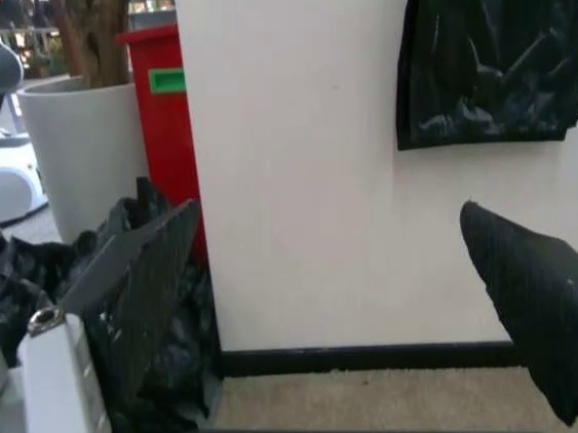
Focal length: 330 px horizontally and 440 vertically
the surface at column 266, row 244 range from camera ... 0.691 meters
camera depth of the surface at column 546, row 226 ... 0.646 meters
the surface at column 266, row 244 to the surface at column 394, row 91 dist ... 0.333 meters
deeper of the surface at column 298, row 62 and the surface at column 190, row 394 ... The surface at column 190, row 394
